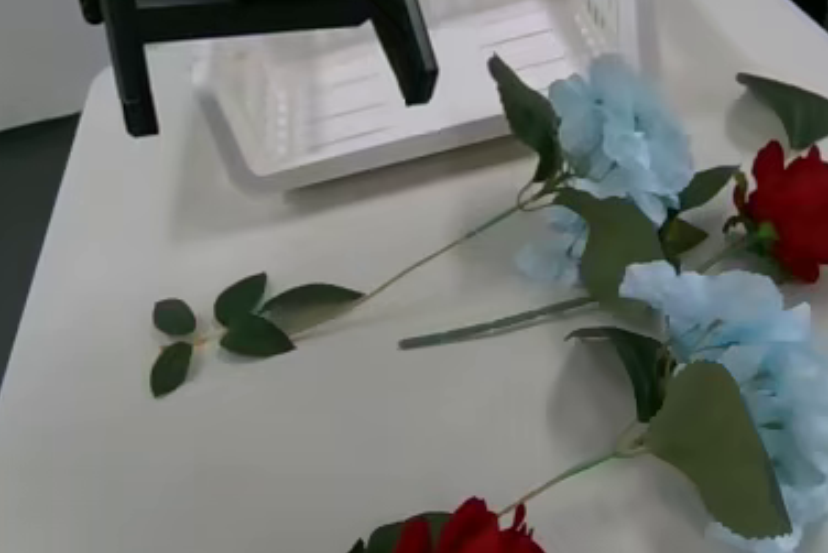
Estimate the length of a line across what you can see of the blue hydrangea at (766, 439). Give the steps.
Actual size ≈ 13.8 cm
Endpoints: (706, 275), (801, 534)
Size in the image = sqrt((801 - 706)^2 + (534 - 275)^2) = 276 px
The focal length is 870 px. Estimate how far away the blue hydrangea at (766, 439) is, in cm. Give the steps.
Distance from the camera = focal length * actual size / size in the image = 870 * 13.8 / 276 = 43.5 cm
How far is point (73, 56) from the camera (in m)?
2.44
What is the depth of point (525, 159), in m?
0.72
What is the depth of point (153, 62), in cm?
99.4
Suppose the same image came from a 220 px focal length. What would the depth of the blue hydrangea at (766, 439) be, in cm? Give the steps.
Distance from the camera = focal length * actual size / size in the image = 220 * 13.8 / 276 = 11.0 cm
